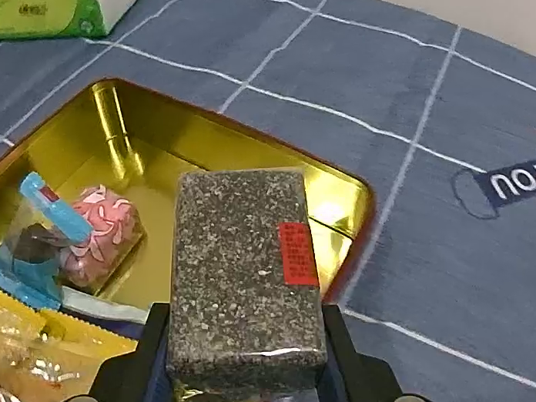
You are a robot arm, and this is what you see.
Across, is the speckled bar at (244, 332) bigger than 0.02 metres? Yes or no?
Yes.

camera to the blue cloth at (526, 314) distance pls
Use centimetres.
21.3 centimetres.

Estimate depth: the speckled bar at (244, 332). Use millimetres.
102 millimetres.

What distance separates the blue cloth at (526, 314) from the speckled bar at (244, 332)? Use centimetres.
18.8 centimetres.

